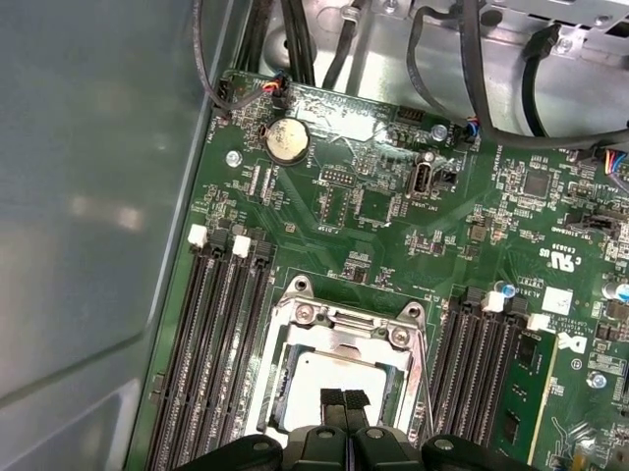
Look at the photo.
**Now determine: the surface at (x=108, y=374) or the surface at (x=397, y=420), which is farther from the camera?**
The surface at (x=397, y=420).

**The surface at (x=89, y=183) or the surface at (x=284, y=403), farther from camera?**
The surface at (x=284, y=403).

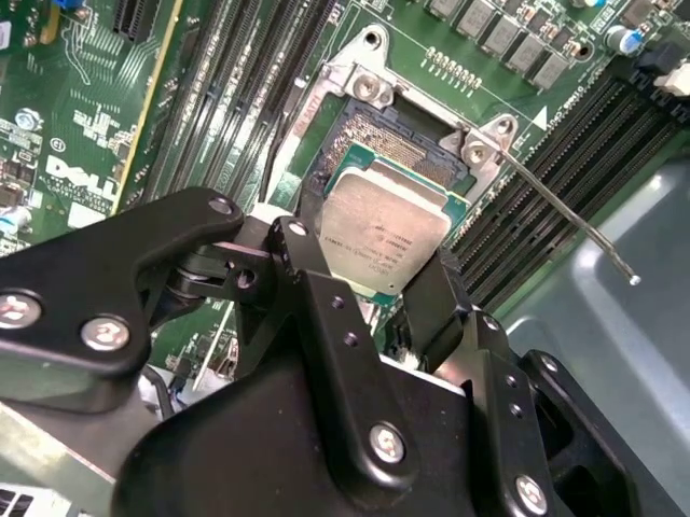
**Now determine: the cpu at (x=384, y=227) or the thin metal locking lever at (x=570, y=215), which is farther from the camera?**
The cpu.

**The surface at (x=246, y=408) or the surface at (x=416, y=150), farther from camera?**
The surface at (x=416, y=150).

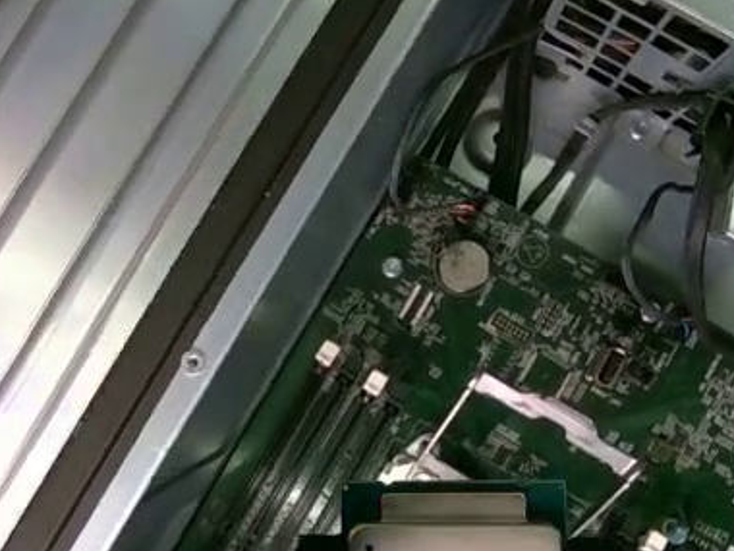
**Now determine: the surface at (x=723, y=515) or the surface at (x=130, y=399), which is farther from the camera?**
The surface at (x=723, y=515).

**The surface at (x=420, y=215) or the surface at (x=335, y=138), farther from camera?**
The surface at (x=420, y=215).

